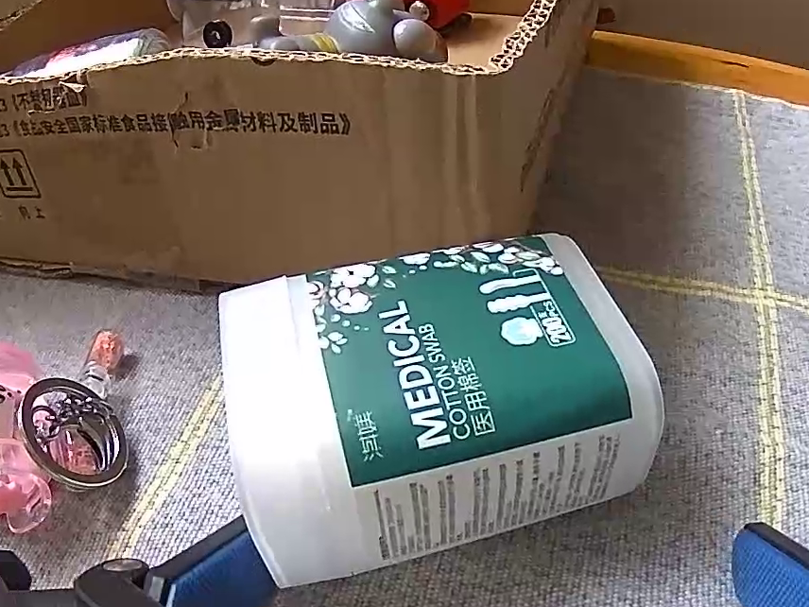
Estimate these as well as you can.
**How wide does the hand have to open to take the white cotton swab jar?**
Approximately 80 millimetres.

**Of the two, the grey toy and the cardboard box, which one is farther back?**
The farther one is the grey toy.

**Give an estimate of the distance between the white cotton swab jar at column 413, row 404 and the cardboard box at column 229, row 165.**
roughly 92 millimetres

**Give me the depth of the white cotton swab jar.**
Maybe 124 millimetres.

